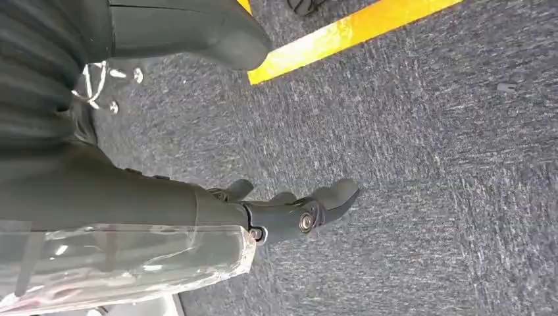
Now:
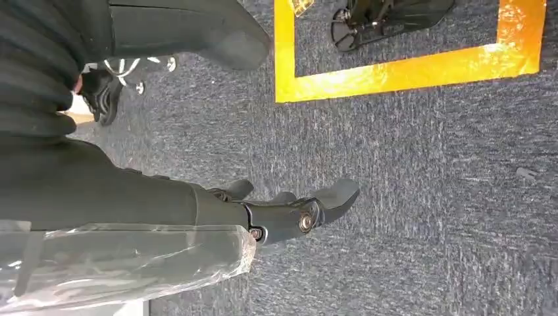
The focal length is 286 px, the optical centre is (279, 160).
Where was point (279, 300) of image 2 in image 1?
[305, 272]
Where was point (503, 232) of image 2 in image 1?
[497, 150]
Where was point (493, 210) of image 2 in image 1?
[483, 132]
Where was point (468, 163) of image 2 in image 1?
[449, 93]
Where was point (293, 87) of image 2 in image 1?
[263, 65]
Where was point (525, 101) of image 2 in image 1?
[490, 18]
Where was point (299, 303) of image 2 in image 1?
[323, 270]
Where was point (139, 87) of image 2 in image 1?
[113, 107]
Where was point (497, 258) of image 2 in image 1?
[497, 175]
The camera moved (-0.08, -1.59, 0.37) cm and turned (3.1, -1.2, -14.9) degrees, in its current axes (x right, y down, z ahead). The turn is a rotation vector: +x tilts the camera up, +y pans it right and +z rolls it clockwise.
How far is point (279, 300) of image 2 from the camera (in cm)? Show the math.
Match in image 1: (305, 272)
Lens distortion: small
Without the rotation = (305, 272) rotated by (-3.1, 1.2, 14.9) degrees = (279, 294)
Parallax in y = 294 - 300 = -6 px, too small to triangulate
Depth by eye ≈ 80.7 cm
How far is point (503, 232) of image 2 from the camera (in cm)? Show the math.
Match in image 1: (497, 150)
Lens distortion: small
Without the rotation = (497, 150) rotated by (-3.1, 1.2, 14.9) degrees = (501, 224)
Parallax in y = 224 - 232 = -8 px, too small to triangulate
Depth by eye ≈ 50.5 cm
